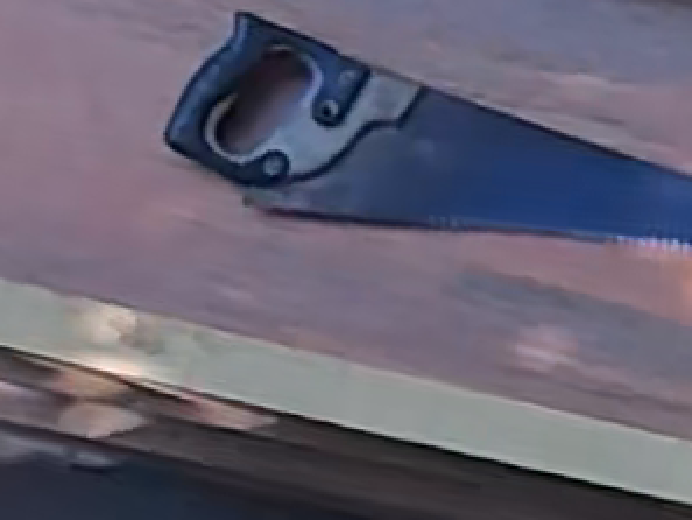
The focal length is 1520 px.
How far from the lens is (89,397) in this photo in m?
1.104

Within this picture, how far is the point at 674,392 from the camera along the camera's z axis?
1.051 meters

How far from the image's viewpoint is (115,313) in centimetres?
104.1

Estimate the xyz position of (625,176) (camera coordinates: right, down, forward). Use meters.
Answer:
(0.201, -0.060, 1.083)

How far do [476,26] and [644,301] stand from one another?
0.773 feet

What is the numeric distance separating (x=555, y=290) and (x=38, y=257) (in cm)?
36.4

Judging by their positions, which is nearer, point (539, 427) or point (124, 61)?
point (539, 427)

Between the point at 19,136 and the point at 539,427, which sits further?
the point at 19,136

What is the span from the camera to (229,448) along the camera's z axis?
1.131 metres

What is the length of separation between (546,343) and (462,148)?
0.497 ft

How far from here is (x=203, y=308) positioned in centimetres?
109.1

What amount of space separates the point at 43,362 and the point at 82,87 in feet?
0.653

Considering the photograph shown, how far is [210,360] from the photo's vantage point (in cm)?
102.7

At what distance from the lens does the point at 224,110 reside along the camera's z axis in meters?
1.078

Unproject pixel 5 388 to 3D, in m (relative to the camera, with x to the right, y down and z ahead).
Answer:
(-0.243, 0.091, 1.136)

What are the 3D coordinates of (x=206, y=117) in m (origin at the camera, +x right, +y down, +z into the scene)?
(-0.098, -0.100, 1.081)

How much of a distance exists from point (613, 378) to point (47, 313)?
38.8 centimetres

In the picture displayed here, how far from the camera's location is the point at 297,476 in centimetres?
114.7

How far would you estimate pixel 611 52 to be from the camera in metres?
1.094

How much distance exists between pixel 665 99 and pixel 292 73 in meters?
0.269
